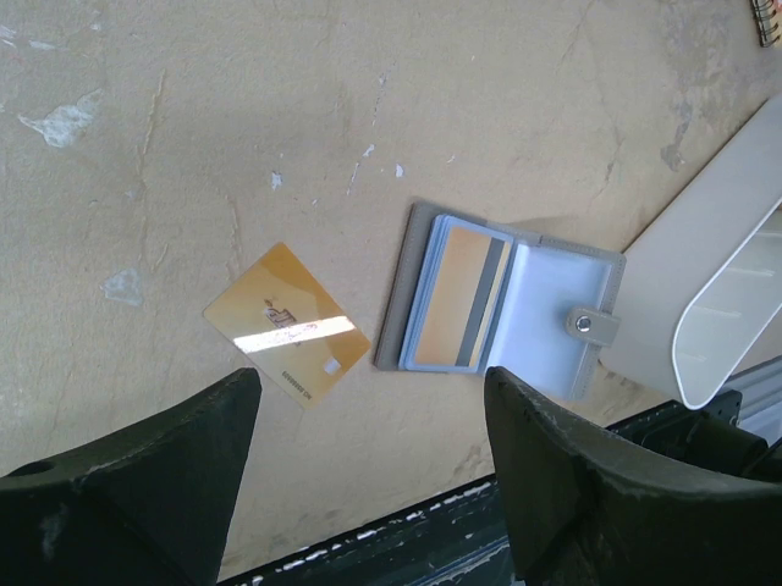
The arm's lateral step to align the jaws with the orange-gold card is 5.4 centimetres to the left.
